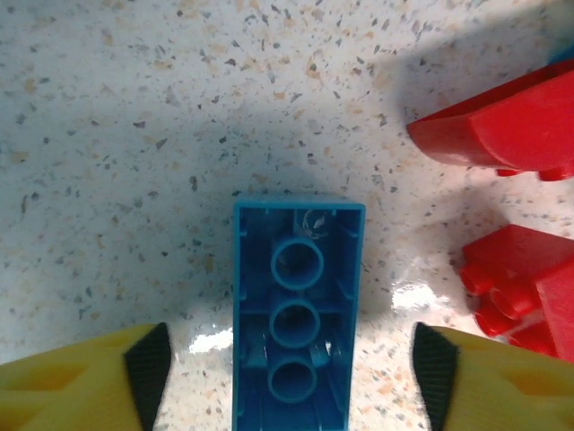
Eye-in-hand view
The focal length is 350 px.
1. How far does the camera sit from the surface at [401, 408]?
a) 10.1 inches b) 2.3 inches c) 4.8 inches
c
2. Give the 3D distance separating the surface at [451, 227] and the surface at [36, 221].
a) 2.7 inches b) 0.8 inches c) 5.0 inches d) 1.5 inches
c
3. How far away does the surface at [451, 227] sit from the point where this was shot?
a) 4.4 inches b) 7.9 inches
a
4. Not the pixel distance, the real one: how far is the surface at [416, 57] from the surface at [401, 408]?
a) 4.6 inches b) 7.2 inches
a
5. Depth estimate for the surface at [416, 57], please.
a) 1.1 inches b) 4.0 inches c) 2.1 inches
b
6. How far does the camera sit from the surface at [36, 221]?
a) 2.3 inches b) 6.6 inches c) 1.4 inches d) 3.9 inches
d
